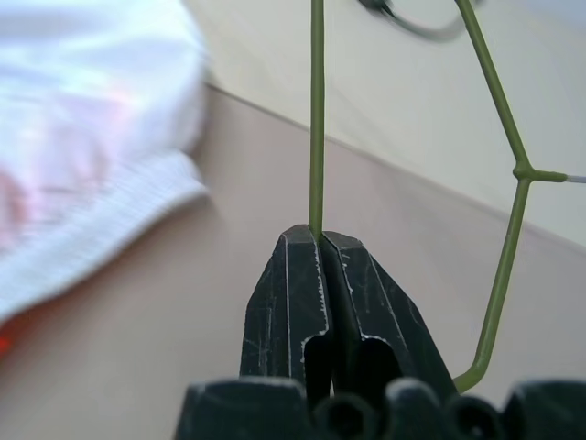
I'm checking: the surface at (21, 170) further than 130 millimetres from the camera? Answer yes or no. Yes
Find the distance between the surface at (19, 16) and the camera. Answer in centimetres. 24.0 centimetres
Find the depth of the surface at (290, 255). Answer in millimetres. 74 millimetres
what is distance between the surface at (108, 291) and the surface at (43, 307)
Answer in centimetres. 2.7 centimetres
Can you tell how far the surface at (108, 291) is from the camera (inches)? 6.7 inches
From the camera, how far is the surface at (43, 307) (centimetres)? 16.0 centimetres
